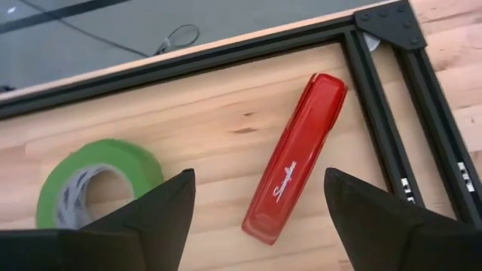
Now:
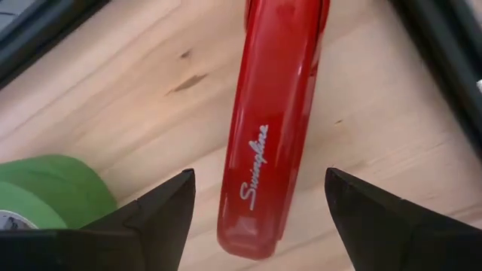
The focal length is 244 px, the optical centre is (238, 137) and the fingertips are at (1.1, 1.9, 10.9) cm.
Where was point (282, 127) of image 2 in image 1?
[304, 166]
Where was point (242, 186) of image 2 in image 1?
[275, 188]
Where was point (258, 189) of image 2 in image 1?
[283, 192]
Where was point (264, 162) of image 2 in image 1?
[290, 180]
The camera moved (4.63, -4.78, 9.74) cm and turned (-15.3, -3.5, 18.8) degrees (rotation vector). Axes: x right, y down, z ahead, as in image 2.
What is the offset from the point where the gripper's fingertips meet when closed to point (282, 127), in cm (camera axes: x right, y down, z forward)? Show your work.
Same point in image 1: (304, 166)
Lens distortion: small
Corrected for the turn = (304, 166) rotated by (15.3, 3.5, -18.8) degrees = (317, 75)
Disparity in y = 75 - 127 = -52 px
Pixels from centre = 75 - 137 = -62 px
Depth = (focal length × move down - pixels from centre × move ahead) / disparity = (244 × (-4.78) - (-62) × 9.74) / (-52) = (-1166.32 - (-603.88)) / (-52) = -562.44 / (-52) = 10.8 cm
Right of the camera = (x - centre x) × depth / focal length = (282 - 238) × 10.8 / 244 = 1.9 cm
Down from the camera = (y - centre y) × depth / focal length = (127 - 137) × 10.8 / 244 = -0.4 cm
Offset = (right, down, depth) - fingertips = (1.9, -0.4, 10.8) - (1.1, 1.9, 10.9) = (0.8, -2.3, -0.1) cm
If I closed now, would that point be between the fingertips? no
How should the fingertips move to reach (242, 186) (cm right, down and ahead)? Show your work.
Same point in image 1: (275, 188)
Lens distortion: small
Corrected for the turn = (275, 188) rotated by (15.3, 3.5, -18.8) degrees = (294, 106)
Disparity in y = 106 - 186 = -80 px
Pixels from centre = 106 - 137 = -31 px
Depth = (focal length × move down - pixels from centre × move ahead) / disparity = (244 × (-4.78) - (-31) × 9.74) / (-80) = (-1166.32 - (-301.94)) / (-80) = -864.38 / (-80) = 10.8 cm
Right of the camera = (x - centre x) × depth / focal length = (242 - 238) × 10.8 / 244 = 0.2 cm
Down from the camera = (y - centre y) × depth / focal length = (186 - 137) × 10.8 / 244 = 2.2 cm
Offset = (right, down, depth) - fingertips = (0.2, 2.2, 10.8) - (1.1, 1.9, 10.9) = (-0.9, 0.3, -0.1) cm
If I closed now, would that point be between the fingertips? yes
